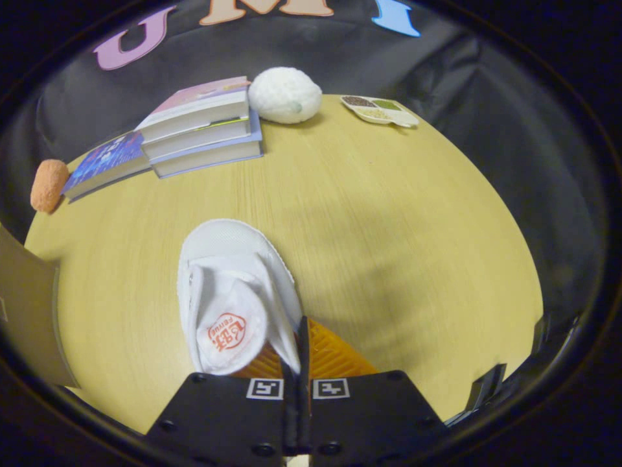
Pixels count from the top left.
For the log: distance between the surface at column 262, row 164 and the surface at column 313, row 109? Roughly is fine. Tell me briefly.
Straight line: 16cm.
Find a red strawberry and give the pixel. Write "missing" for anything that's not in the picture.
missing
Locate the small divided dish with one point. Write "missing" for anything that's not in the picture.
column 381, row 110
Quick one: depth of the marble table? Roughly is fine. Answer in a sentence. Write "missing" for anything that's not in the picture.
missing
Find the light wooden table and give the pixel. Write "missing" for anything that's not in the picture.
column 396, row 214
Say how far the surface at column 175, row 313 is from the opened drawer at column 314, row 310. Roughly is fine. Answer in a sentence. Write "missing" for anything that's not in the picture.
missing
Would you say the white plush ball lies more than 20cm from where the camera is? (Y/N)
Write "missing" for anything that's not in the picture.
Y
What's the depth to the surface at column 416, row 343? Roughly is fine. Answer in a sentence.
The surface at column 416, row 343 sits about 17cm away.
